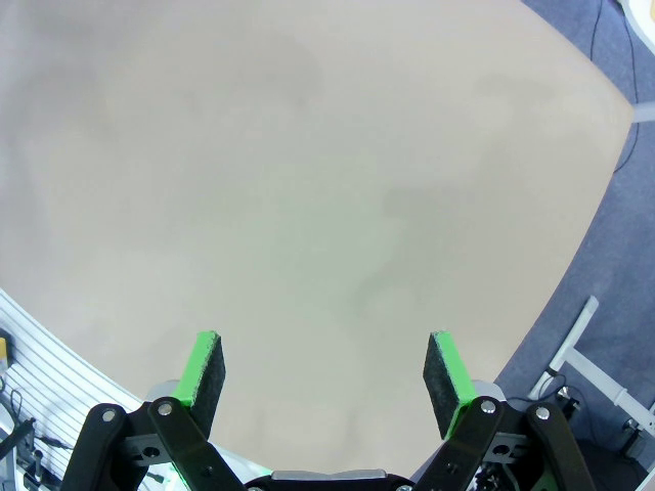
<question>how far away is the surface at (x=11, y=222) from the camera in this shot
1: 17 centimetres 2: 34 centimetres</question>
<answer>2: 34 centimetres</answer>
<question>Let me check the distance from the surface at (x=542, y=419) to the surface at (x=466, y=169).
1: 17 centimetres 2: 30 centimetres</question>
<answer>2: 30 centimetres</answer>
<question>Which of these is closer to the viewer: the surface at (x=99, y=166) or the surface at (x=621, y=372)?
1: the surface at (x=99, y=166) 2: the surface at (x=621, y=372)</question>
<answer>1: the surface at (x=99, y=166)</answer>
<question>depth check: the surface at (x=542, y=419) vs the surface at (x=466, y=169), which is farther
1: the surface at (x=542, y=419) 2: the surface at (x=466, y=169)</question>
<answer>2: the surface at (x=466, y=169)</answer>
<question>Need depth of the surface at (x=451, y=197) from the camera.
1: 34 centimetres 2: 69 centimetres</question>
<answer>1: 34 centimetres</answer>
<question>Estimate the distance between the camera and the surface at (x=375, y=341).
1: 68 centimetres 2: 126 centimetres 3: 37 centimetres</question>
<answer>3: 37 centimetres</answer>
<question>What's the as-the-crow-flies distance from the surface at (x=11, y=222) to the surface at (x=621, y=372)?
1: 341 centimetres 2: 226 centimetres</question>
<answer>2: 226 centimetres</answer>
